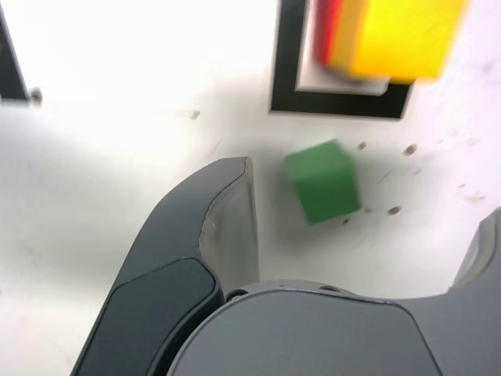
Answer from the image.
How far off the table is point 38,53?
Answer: 0.000 m
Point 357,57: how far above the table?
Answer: 0.081 m
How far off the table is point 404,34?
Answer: 0.081 m
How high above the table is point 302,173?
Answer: 0.030 m
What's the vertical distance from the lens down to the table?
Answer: 0.217 m
